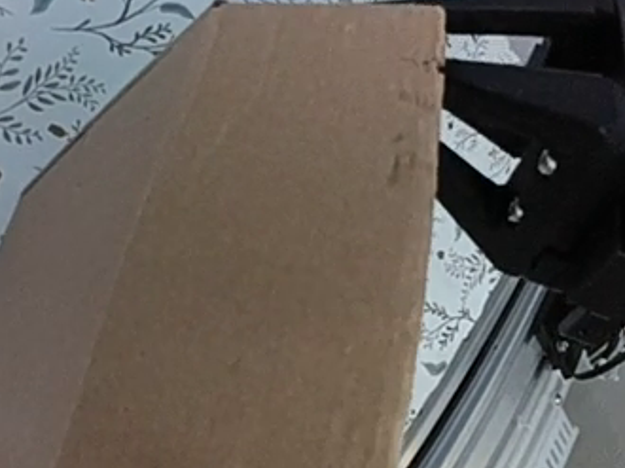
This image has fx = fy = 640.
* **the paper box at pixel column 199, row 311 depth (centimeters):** 12.4
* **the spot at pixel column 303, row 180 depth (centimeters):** 13.6
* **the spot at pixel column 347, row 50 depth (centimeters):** 15.5
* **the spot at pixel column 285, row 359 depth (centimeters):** 11.6
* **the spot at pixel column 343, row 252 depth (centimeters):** 12.7
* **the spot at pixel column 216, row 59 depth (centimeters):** 16.1
